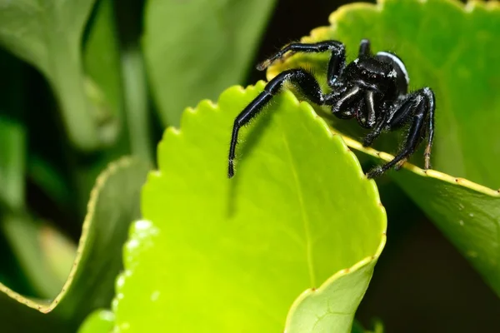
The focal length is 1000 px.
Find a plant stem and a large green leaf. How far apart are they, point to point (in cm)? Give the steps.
Plant stem: at (136, 102), depth ≈ 11.0 cm
Large green leaf: at (251, 226), depth ≈ 8.6 cm
Difference across the image ≈ 1.8 cm
Depth difference = 11.0 - 8.6 = 2.4 cm
Straight-line distance = √(difference across the image² + depth difference²) = √(1.8² + 2.4²) = 3.0 cm
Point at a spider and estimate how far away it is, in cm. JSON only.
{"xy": [355, 97], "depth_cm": 10.1}
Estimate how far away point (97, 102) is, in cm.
10.8
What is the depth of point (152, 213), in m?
0.091
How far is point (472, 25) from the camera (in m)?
0.097
